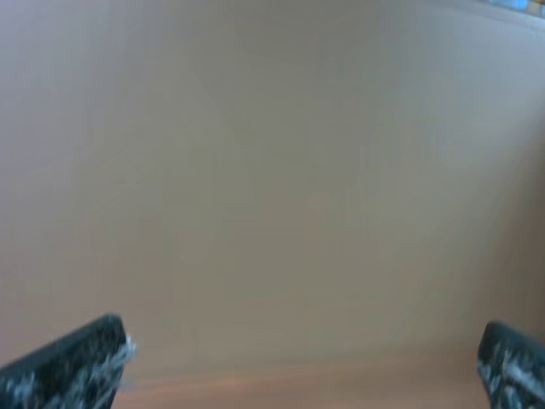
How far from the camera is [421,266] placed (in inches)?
27.93

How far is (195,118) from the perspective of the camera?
603 millimetres

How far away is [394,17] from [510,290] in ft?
2.035

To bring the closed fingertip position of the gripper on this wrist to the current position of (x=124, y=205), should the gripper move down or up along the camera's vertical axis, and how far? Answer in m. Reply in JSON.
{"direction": "up", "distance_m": 0.033}

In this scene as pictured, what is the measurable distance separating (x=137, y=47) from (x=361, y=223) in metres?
0.470

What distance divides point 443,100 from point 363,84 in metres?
0.172

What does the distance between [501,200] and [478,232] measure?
0.286 ft

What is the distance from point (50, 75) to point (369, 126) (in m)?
0.510

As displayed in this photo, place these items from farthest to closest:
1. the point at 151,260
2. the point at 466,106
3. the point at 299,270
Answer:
the point at 466,106 → the point at 299,270 → the point at 151,260

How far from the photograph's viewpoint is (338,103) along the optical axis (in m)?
0.646

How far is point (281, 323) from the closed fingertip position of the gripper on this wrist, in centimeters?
59.3

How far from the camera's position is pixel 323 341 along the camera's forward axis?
67.8 centimetres

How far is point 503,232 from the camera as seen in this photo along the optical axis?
74.5 centimetres

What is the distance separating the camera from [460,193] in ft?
2.343

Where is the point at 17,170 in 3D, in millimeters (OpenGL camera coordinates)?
(-364, 48, -564)

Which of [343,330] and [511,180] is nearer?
[343,330]

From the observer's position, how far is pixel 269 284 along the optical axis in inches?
25.56

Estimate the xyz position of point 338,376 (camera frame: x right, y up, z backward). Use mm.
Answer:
(115, -296, -623)

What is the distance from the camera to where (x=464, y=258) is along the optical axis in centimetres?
72.9

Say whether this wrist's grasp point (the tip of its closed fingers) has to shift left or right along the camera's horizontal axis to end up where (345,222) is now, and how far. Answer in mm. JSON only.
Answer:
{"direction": "right", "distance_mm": 127}

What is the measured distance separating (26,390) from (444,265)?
2.521ft

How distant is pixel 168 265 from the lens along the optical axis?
613mm

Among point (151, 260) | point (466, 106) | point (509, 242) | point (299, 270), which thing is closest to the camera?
point (151, 260)

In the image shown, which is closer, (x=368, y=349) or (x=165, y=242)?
(x=165, y=242)

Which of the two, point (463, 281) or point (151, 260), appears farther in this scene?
point (463, 281)

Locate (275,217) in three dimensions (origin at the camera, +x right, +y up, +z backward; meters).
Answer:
(0.007, -0.023, -0.640)

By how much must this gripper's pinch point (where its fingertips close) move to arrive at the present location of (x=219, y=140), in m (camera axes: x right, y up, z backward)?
(-0.093, 0.138, -0.517)
